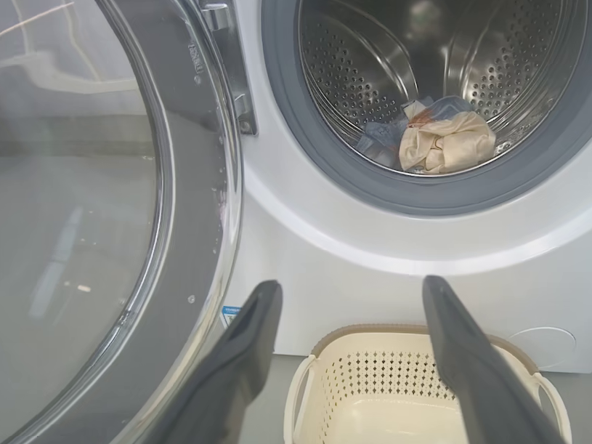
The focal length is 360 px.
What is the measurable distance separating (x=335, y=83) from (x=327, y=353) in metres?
0.423

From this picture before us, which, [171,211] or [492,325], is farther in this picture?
[492,325]

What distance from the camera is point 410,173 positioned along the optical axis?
42.9cm

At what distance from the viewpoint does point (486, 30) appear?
0.516 m

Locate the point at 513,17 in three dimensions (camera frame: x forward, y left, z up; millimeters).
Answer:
(474, -319, 306)

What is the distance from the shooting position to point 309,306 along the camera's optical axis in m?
0.491

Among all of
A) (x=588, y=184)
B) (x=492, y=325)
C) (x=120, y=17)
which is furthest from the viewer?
(x=492, y=325)

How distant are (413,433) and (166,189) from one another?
44.6cm

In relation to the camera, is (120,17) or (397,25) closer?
(120,17)

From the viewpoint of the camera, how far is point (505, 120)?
389 millimetres

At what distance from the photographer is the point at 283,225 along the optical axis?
414 mm

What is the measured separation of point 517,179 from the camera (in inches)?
13.06

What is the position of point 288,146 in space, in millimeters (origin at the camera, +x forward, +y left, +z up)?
(371, 7, 77)

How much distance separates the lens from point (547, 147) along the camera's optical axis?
0.305 metres

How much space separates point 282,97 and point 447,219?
217 millimetres

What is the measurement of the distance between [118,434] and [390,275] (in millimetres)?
314

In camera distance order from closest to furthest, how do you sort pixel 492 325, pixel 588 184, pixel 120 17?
1. pixel 120 17
2. pixel 588 184
3. pixel 492 325

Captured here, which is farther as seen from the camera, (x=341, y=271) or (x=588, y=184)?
(x=341, y=271)

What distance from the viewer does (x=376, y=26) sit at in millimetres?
570

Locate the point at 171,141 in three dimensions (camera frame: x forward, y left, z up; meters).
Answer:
(0.255, 0.081, 0.053)

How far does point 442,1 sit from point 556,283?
45.7 centimetres

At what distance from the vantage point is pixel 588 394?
1.444 ft

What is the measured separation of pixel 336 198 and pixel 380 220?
5.7cm
